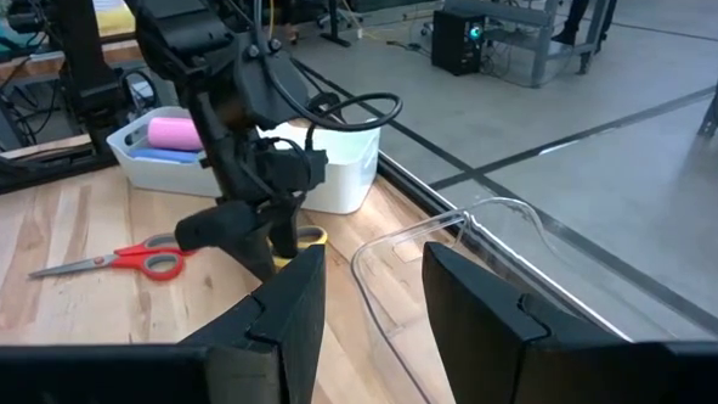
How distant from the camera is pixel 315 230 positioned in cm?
49.6

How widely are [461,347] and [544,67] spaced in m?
3.40

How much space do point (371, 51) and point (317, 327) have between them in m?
4.40

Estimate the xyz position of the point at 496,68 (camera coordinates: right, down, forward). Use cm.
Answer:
(115.0, -111.6, 334.9)

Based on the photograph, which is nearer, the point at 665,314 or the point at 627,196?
the point at 665,314

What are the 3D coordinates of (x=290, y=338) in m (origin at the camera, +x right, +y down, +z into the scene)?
(-0.011, 0.022, 0.063)

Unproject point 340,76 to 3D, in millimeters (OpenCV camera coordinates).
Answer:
(-167, -1142, 3594)

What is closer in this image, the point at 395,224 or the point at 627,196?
the point at 395,224

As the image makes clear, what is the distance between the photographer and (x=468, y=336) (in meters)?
0.08

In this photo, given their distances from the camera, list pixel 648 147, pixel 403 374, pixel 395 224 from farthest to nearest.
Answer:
pixel 648 147 → pixel 395 224 → pixel 403 374

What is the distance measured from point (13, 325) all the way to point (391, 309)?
0.39 m

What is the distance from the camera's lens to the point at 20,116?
148.2cm

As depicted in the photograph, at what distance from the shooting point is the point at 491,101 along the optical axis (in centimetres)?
292.7

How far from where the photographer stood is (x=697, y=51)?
3459 mm

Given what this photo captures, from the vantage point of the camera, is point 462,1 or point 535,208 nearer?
point 535,208

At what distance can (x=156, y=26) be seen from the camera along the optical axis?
30.6 cm

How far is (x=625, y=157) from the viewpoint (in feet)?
7.24

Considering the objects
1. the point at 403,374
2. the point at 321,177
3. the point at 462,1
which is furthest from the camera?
the point at 462,1

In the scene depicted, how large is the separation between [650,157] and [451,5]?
205.5 centimetres

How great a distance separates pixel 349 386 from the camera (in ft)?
1.09

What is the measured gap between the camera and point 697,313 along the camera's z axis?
4.536ft

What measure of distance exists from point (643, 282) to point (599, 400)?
180.4cm

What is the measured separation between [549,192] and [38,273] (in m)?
2.02
